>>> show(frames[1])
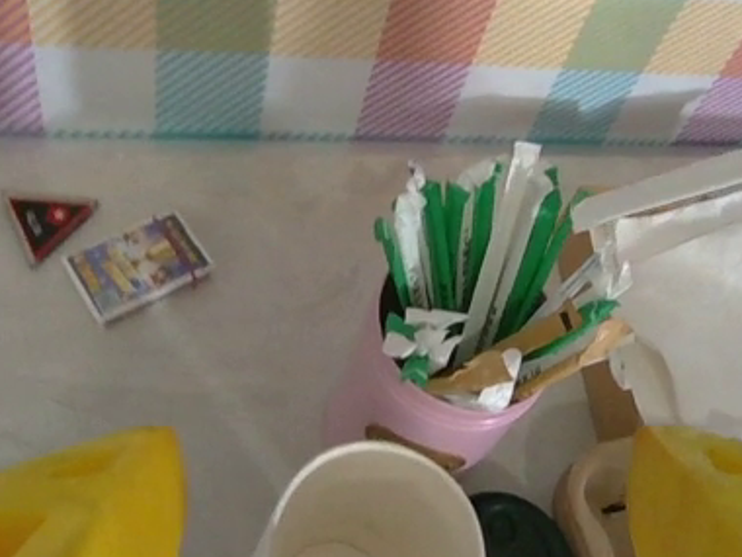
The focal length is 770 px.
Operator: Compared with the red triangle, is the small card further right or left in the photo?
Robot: right
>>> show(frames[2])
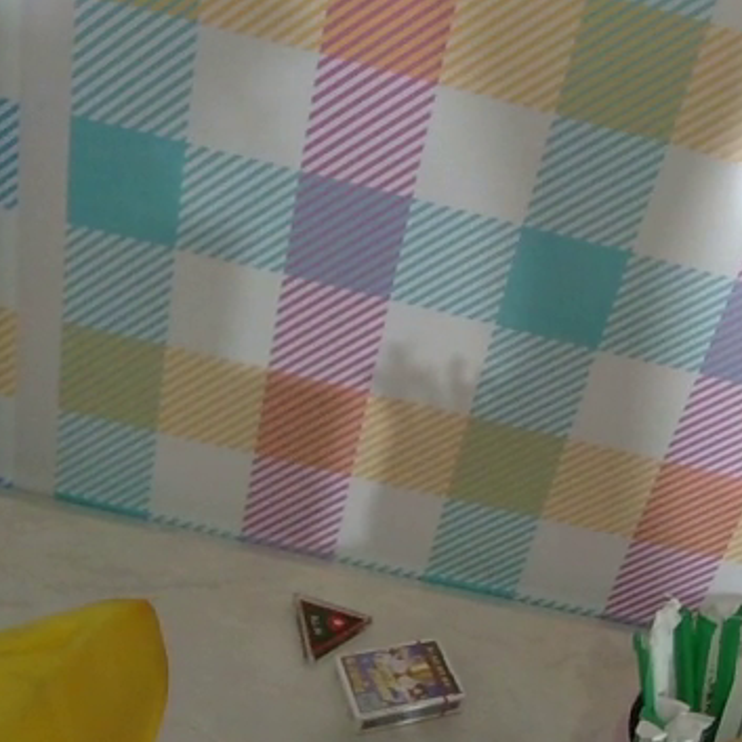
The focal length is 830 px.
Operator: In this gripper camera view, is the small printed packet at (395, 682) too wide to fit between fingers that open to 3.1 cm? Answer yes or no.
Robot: Yes
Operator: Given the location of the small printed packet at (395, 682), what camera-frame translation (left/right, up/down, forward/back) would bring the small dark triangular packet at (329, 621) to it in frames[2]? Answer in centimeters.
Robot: 6.0 to the right / 2.8 down / 5.3 back
